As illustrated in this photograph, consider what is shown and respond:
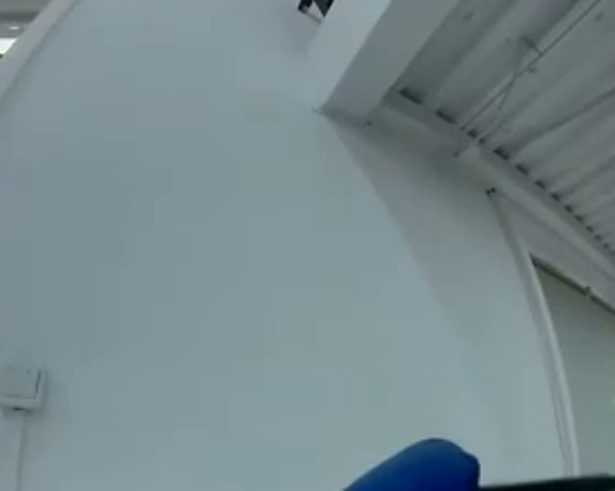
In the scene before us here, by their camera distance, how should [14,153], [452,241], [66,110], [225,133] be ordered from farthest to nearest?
[452,241]
[225,133]
[66,110]
[14,153]

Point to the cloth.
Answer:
(398, 483)

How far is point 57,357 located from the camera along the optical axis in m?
0.477

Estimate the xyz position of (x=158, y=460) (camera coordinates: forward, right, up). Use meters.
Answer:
(0.467, -0.250, -0.369)

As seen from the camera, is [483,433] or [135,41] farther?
[135,41]

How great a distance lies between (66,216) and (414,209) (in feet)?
3.686

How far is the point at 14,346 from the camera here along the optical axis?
446mm

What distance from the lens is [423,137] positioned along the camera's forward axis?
1.582m

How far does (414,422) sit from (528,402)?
2.155 ft

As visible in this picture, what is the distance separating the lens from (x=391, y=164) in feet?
4.620

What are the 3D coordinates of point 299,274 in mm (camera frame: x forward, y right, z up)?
(860, -18, -71)

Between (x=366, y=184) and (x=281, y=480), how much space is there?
974 mm

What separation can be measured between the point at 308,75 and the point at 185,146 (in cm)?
80.6

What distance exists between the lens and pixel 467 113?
171.3 centimetres

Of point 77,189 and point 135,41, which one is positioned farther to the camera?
point 135,41

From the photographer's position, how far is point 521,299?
1452 millimetres

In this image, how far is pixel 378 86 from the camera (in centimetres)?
132.2

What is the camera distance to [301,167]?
1112mm
